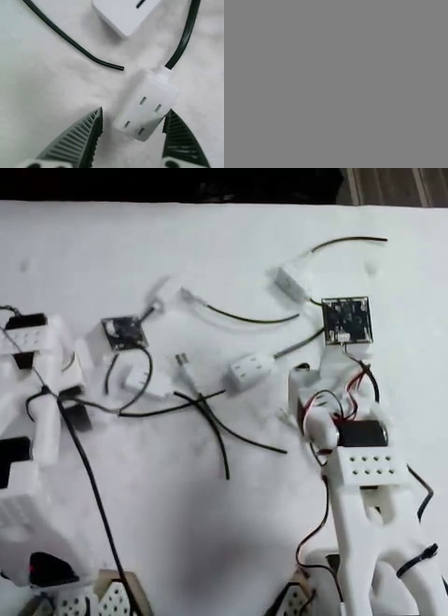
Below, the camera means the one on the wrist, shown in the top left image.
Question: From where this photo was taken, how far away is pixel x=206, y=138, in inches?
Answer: About 5.4 in from the camera.

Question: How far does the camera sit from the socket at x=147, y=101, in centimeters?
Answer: About 11.7 cm from the camera.

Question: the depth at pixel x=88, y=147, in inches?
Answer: Depth: 3.5 in.

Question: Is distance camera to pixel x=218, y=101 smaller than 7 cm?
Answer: no

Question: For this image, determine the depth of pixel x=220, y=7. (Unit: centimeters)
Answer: The depth is 9.9 cm.

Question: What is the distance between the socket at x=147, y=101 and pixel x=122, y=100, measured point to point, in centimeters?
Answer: Estimated: 2.2 cm.

